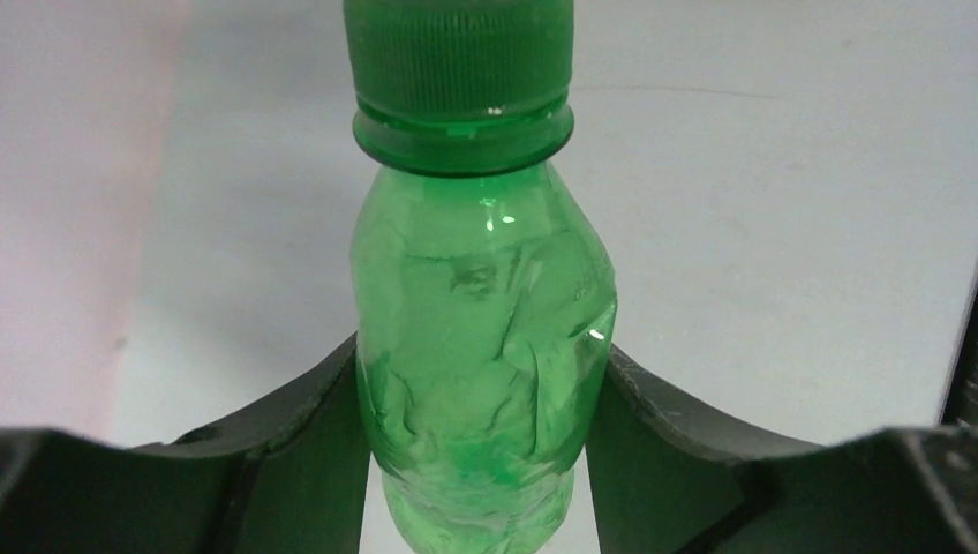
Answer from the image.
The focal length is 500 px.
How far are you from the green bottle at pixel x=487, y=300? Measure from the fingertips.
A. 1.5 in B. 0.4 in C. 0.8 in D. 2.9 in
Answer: D. 2.9 in
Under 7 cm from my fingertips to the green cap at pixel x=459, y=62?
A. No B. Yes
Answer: A. No
